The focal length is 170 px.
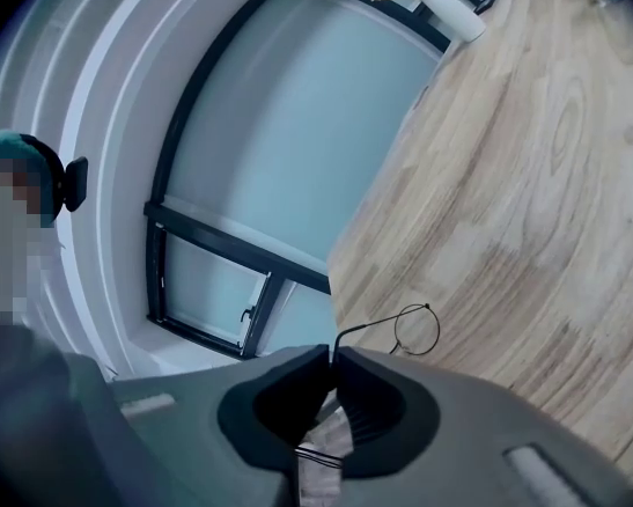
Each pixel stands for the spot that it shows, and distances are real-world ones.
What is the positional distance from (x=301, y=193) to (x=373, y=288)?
0.76 metres

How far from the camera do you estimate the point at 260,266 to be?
958 mm

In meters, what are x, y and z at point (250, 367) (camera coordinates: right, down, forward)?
(-0.029, 0.049, 0.065)

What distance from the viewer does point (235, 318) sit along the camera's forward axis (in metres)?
1.24

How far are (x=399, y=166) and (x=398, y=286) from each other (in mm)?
329

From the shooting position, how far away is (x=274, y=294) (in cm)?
107.6

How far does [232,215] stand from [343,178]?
25.93 inches

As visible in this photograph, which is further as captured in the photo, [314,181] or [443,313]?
[314,181]

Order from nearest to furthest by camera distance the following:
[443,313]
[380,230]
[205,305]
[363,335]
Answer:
1. [443,313]
2. [363,335]
3. [380,230]
4. [205,305]

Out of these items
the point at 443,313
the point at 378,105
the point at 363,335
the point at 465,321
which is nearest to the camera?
the point at 465,321

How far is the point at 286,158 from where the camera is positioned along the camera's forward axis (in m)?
0.86

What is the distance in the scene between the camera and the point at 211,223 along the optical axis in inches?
37.28

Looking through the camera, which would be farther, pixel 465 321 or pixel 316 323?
pixel 316 323

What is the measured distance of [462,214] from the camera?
0.17m

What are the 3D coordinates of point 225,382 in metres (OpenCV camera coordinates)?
(-0.034, 0.046, 0.051)

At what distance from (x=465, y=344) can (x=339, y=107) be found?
1076 millimetres

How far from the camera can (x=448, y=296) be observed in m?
0.15

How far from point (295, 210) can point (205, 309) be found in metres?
1.02

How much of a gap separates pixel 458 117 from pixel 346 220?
77.9 cm

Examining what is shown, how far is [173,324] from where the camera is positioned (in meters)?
1.16

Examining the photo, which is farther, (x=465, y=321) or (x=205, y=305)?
(x=205, y=305)

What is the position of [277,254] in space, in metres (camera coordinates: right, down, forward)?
(-0.233, 0.003, 1.028)

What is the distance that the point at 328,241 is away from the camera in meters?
1.03
